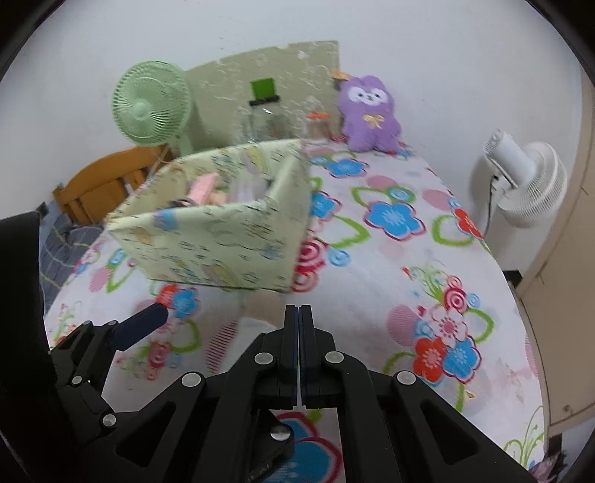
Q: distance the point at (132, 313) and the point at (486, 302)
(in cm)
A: about 38.8 centimetres
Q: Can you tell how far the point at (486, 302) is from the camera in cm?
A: about 16.5 centimetres
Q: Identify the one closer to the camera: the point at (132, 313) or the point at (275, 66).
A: the point at (132, 313)
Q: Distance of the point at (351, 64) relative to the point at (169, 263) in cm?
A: about 60.3 centimetres
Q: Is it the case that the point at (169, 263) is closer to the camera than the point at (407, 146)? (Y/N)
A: Y
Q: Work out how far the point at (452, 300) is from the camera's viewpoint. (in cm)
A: about 17.6 centimetres
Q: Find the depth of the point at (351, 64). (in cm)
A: about 42.1 centimetres
